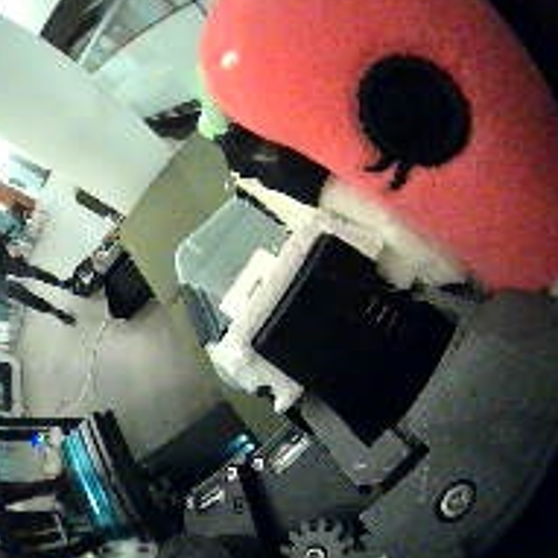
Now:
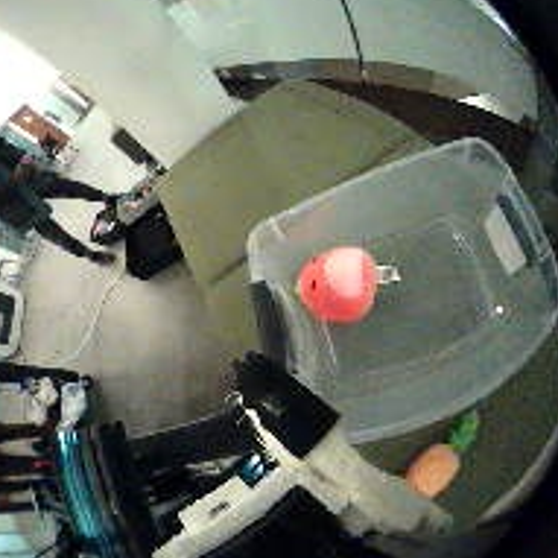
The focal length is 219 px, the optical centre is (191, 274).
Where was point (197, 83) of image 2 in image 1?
[134, 137]
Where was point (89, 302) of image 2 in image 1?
[80, 352]
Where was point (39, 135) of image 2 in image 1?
[8, 203]
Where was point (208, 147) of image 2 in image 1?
[153, 192]
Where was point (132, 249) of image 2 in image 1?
[112, 295]
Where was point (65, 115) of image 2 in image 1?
[29, 181]
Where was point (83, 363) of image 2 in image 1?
[86, 407]
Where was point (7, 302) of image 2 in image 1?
[4, 369]
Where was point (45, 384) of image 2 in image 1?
[55, 432]
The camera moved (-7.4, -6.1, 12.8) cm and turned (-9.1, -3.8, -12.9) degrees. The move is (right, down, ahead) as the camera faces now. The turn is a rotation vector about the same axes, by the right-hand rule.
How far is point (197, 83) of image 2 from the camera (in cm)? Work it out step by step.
Same point in image 1: (134, 137)
Lens distortion: too large to triangulate
Depth by eye ≈ 82.8 cm
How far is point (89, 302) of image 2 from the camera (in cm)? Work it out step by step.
Same point in image 1: (80, 352)
Lens distortion: too large to triangulate
Depth by eye ≈ 171.5 cm
